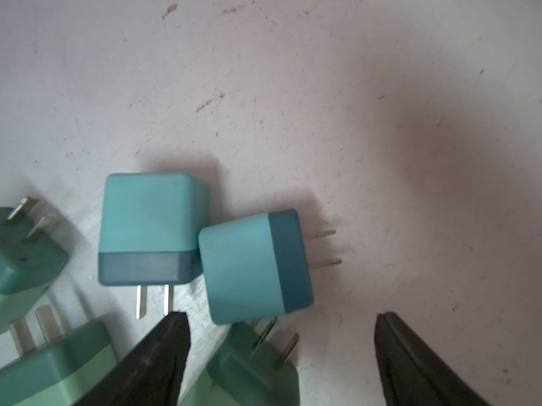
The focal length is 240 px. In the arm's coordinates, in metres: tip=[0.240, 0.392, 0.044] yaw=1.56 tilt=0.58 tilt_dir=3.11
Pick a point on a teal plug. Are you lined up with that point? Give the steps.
Teal plug: pixel (254, 265)
Where the gripper would land: (289, 322)
Gap right in the image ~ -0.015 m
Gap up in the image ~ 0.022 m
Image right, in the arm's axes = (cos(yaw), sin(yaw)) = (cos(1.56), sin(1.56)) = (0.011, 1.000)
Image up, in the arm's axes = (-sin(yaw), cos(yaw)) = (-1.000, 0.011)
Move = gap right * image right + gap up * image up = -0.015 * (0.011, 1.000) + 0.022 * (-1.000, 0.011) = (-0.022, -0.015) m
Goal = tip + move = (0.240, 0.392) + (-0.022, -0.015) = (0.218, 0.377) m
Distance to move = sqrt((-0.022)**2 + (-0.015)**2) = 0.027 m
Lined up (within 0.02 m)? 0.027 >= 0.02, so no
